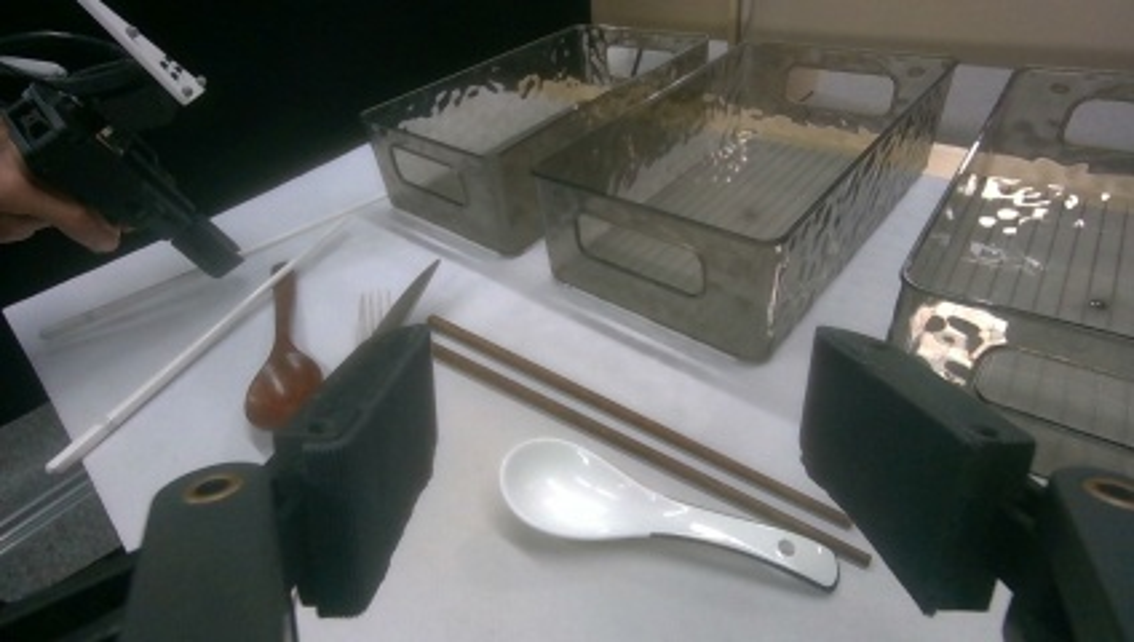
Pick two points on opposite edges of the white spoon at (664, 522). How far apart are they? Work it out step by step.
Actual size ≈ 13.5 cm
Endpoints: (501, 468), (836, 580)
Size in the image = √((836 − 501)² + (580 − 468)²) = 353 px
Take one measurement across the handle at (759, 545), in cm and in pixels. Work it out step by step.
Actual size ≈ 6.4 cm
Endpoints: (668, 515), (838, 571)
Size in the image = √((838 − 668)² + (571 − 515)²) = 179 px
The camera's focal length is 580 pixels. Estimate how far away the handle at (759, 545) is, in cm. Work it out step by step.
Distance = focal length × actual size ÷ size in the image = 580 × 6.4 ÷ 179 = 20.7 cm
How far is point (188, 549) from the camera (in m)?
0.05
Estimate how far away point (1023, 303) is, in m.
0.31
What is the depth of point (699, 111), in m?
0.44
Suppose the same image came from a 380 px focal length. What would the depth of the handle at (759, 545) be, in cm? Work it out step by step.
Distance = focal length × actual size ÷ size in the image = 380 × 6.4 ÷ 179 = 13.6 cm
